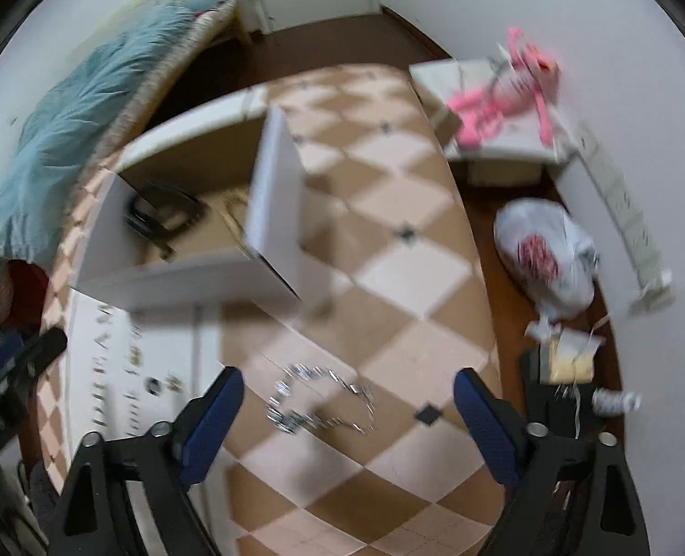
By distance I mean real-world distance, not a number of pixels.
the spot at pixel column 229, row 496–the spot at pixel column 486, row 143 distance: 71.3 cm
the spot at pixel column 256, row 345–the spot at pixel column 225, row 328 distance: 2.8 cm
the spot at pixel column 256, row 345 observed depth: 17.9 cm
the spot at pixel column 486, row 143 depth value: 51.8 cm
